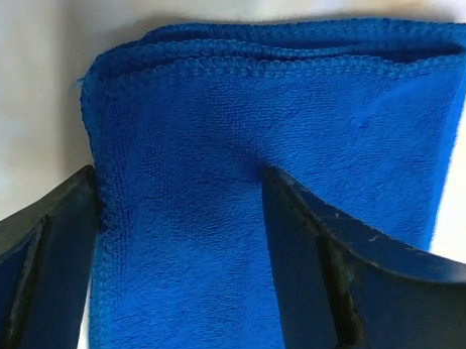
### How far does the TCP still need to travel forward to reach the level of the blue towel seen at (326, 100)?
0.025 m

### Please say if the blue towel is on the left or right of the tool.
Right

